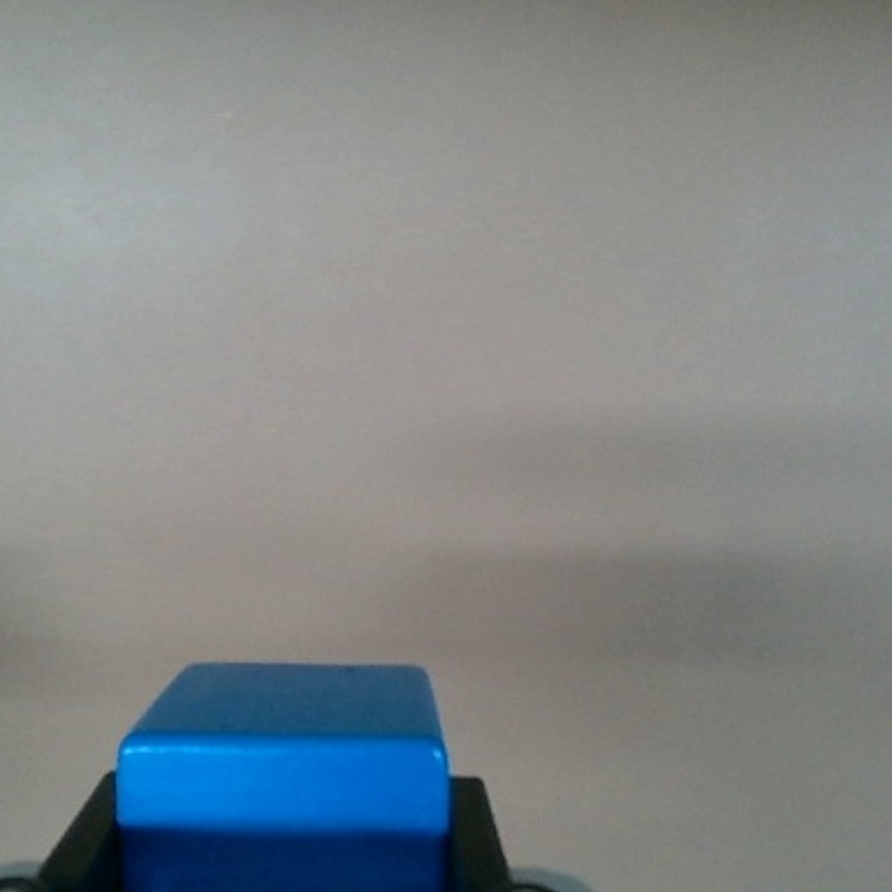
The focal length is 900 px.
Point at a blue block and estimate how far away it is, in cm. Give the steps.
Pixel: (283, 865)
Opposite edges: (121, 858), (448, 858)
Apparent size = 448 - 121 = 327 px
Real size ≈ 5.0 cm
Depth = focal length × real size / apparent size = 900 × 5.0 / 327 = 13.8 cm
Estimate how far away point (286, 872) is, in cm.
13.5
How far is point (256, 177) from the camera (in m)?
0.420
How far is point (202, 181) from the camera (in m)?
0.421
